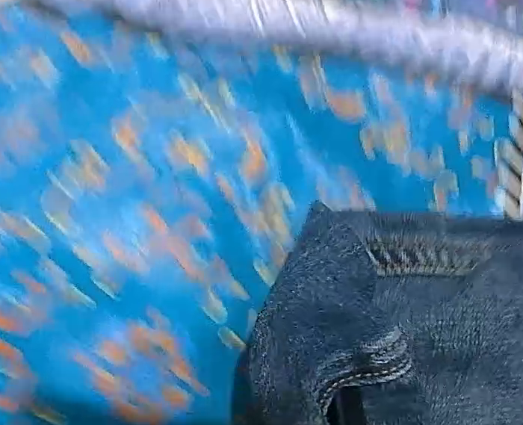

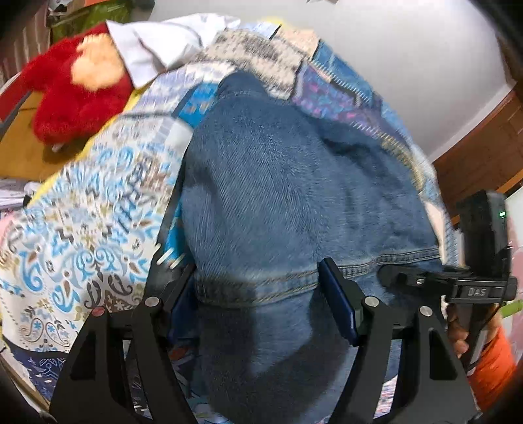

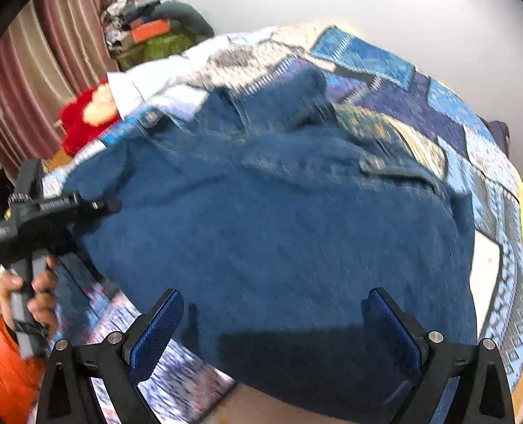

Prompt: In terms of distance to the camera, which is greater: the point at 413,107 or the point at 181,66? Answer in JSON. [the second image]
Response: {"value": "point at 413,107"}

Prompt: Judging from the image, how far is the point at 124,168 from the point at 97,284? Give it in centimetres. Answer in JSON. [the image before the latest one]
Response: {"value_cm": 9.5}

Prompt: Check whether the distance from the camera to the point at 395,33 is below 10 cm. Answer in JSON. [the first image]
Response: {"value": false}

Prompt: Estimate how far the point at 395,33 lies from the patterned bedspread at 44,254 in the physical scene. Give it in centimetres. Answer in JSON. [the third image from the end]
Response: {"value_cm": 15.9}

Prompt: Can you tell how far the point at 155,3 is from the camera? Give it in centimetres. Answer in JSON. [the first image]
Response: {"value_cm": 18.2}

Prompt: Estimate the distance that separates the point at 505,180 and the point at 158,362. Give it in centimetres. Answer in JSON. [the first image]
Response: {"value_cm": 14.5}

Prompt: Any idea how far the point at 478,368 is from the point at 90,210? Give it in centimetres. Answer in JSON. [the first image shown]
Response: {"value_cm": 13.4}

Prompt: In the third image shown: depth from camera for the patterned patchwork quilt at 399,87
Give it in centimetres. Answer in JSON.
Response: {"value_cm": 36.3}

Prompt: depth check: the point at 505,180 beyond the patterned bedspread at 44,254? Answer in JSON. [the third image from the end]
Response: {"value": true}

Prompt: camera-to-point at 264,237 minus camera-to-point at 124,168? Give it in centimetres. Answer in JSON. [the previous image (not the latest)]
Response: {"value_cm": -2.9}

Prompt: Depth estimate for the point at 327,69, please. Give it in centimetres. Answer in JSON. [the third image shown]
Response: {"value_cm": 42.1}

